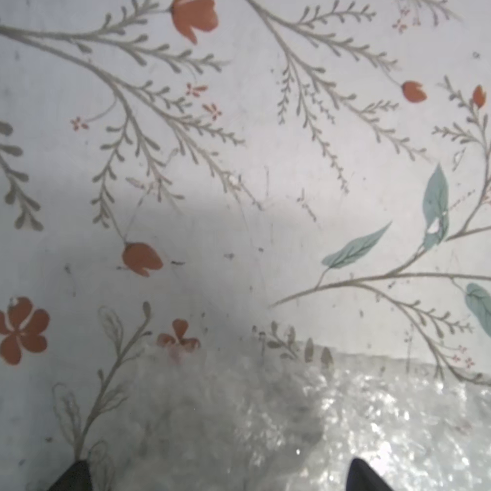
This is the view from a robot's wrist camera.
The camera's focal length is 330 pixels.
Prompt: Tell me how far the end effector's fingertips are from the wrap at [486, 480]. Measure in cm.
Response: Estimated at 10.4 centimeters.

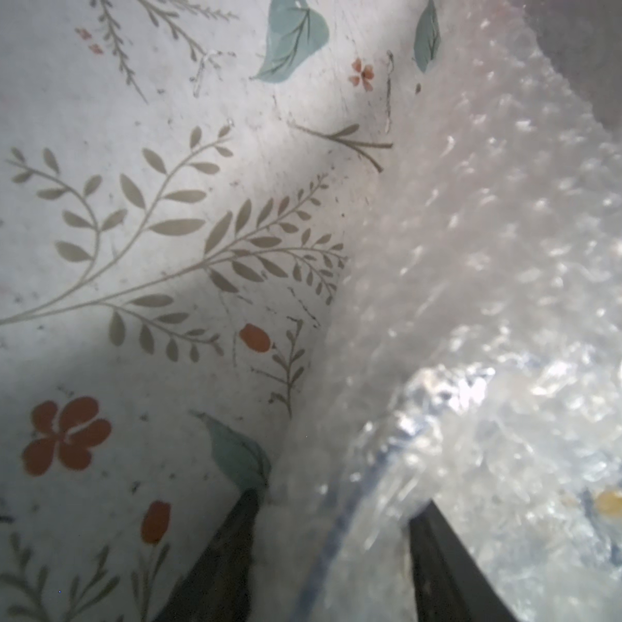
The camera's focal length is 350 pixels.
Prompt: Tell me how far the end effector's fingertips are from the bowl at [588, 511]. Measure in cm.
Response: Estimated at 8.0 centimeters.

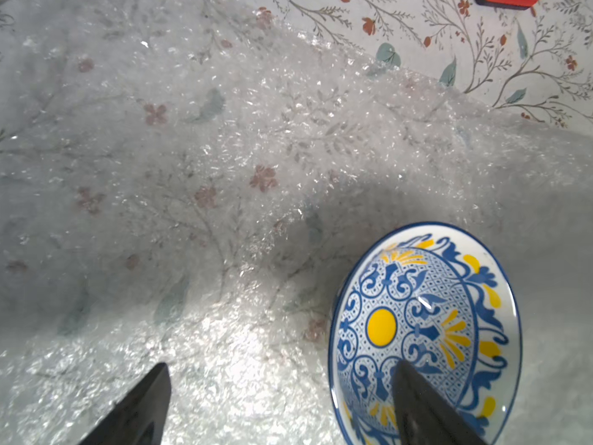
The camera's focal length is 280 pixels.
Prompt: Tell me how far the end effector's fingertips are from the bubble wrap at [225, 159]. Measure in cm.
Response: Estimated at 11.3 centimeters.

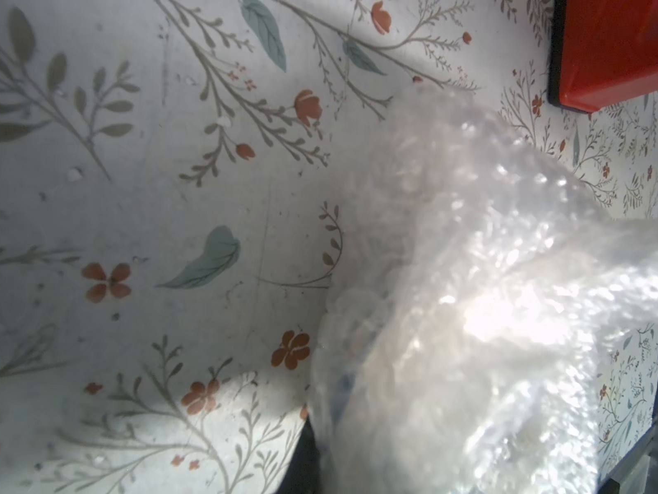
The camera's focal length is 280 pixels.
Prompt: Tell me how far the end effector's fingertips are from the red tape dispenser at [624, 55]. Measure in cm.
Response: Estimated at 24.0 centimeters.

